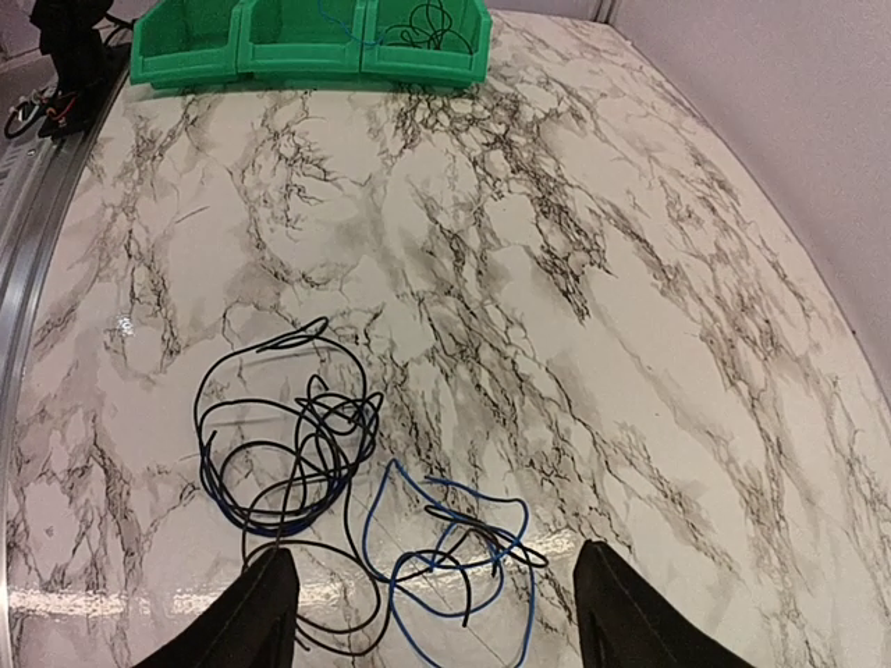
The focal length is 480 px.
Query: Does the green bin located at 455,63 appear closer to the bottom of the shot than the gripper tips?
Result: No.
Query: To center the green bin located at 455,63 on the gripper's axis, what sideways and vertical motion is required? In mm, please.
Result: I'd say 22 millimetres right and 138 millimetres up.
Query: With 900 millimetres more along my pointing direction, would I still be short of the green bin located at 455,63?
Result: no
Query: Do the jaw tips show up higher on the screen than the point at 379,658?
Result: Yes.
